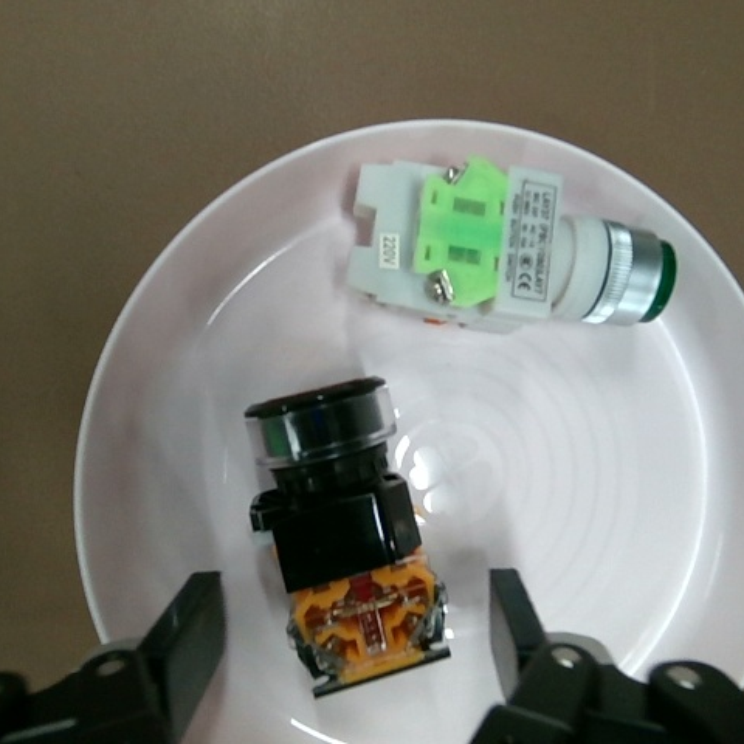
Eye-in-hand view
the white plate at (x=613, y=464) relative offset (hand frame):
right: 7 cm; up: 3 cm; forward: 1 cm
